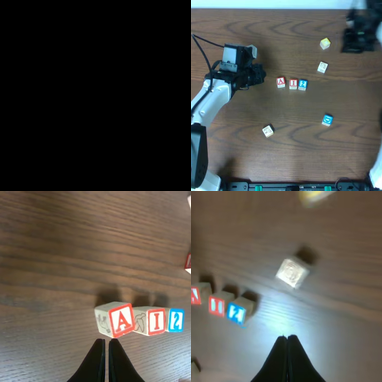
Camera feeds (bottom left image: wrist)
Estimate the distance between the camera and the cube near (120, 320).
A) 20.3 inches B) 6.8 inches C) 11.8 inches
B)
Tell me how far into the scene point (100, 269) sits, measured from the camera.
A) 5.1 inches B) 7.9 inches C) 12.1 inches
B)
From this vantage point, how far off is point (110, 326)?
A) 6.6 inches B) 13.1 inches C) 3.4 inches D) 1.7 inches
A)
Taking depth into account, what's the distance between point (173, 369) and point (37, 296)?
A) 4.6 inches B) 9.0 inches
B)
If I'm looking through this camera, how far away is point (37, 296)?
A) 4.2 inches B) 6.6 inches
B)
